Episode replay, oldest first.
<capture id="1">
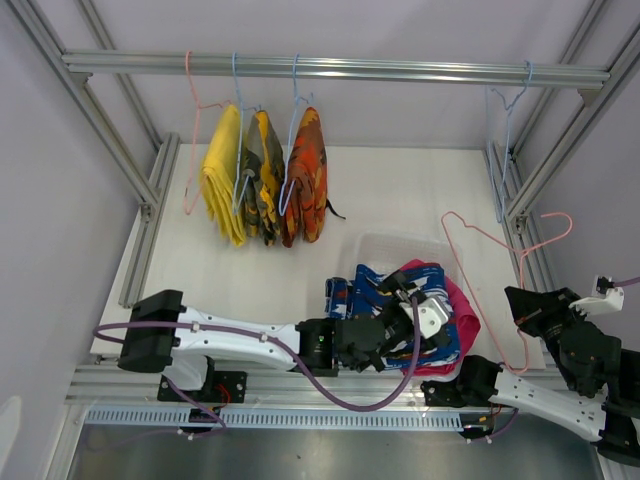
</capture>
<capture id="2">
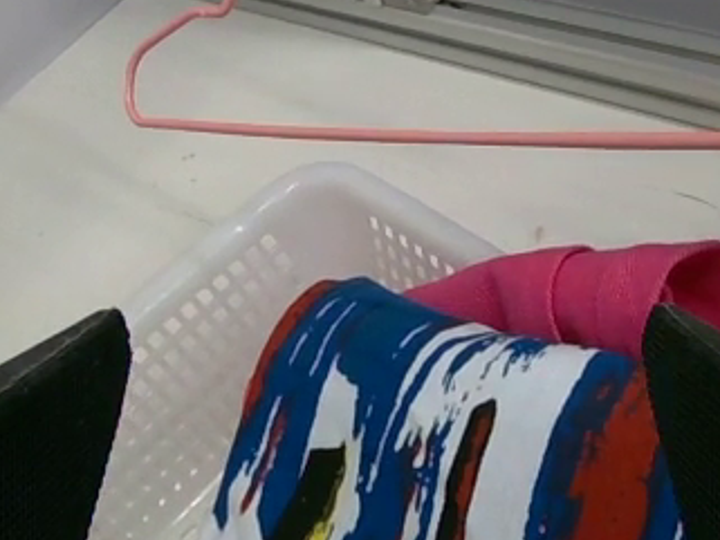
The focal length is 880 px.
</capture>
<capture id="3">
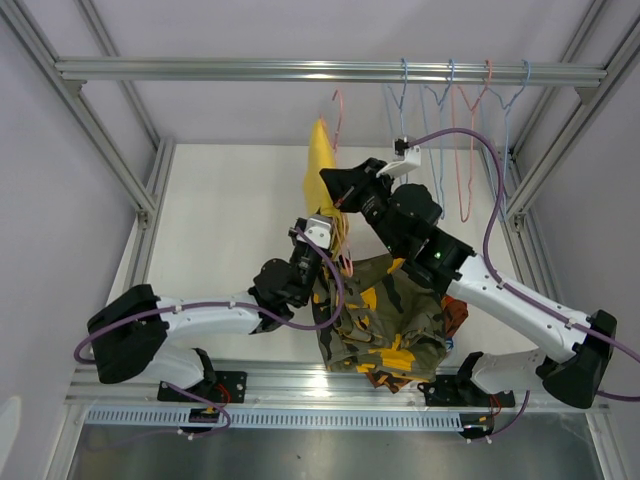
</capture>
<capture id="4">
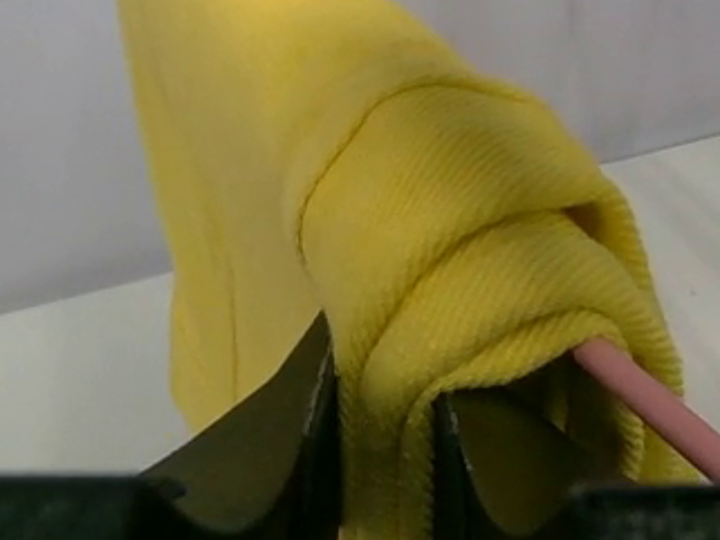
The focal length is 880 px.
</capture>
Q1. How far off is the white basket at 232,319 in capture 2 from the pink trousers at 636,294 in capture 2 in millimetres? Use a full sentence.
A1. The distance separating the pink trousers at 636,294 in capture 2 and the white basket at 232,319 in capture 2 is roughly 228 mm.

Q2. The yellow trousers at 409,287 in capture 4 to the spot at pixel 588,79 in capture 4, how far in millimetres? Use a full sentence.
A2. The distance of the yellow trousers at 409,287 in capture 4 from the spot at pixel 588,79 in capture 4 is about 629 mm.

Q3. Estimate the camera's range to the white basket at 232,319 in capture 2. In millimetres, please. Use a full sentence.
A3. Looking through the camera, the white basket at 232,319 in capture 2 is about 452 mm away.

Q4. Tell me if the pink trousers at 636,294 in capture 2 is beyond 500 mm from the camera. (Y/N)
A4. N

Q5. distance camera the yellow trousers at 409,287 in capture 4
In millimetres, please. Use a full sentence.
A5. Seen from the camera, the yellow trousers at 409,287 in capture 4 lies at a depth of 108 mm.

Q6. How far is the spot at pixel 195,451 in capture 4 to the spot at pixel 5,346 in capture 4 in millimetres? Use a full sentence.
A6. The actual distance between the spot at pixel 195,451 in capture 4 and the spot at pixel 5,346 in capture 4 is close to 596 mm.

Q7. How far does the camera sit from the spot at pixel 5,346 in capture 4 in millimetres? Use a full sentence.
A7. The camera is separated from the spot at pixel 5,346 in capture 4 by 635 mm.

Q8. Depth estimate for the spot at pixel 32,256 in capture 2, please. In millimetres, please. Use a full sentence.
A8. The camera is separated from the spot at pixel 32,256 in capture 2 by 637 mm.

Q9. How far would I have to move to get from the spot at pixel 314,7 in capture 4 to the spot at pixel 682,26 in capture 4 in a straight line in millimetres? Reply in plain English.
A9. Straight-line distance, the spot at pixel 314,7 in capture 4 to the spot at pixel 682,26 in capture 4: 610 mm.

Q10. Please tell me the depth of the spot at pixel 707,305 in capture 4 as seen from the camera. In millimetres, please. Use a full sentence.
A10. Relative to the camera, the spot at pixel 707,305 in capture 4 sits at a depth of 562 mm.

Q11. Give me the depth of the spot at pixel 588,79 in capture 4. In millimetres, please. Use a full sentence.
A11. The camera sees the spot at pixel 588,79 in capture 4 at a depth of 691 mm.

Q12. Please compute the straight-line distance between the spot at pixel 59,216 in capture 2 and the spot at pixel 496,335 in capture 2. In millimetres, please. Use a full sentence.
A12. Measured in 3D, the distance from the spot at pixel 59,216 in capture 2 to the spot at pixel 496,335 in capture 2 is 442 mm.

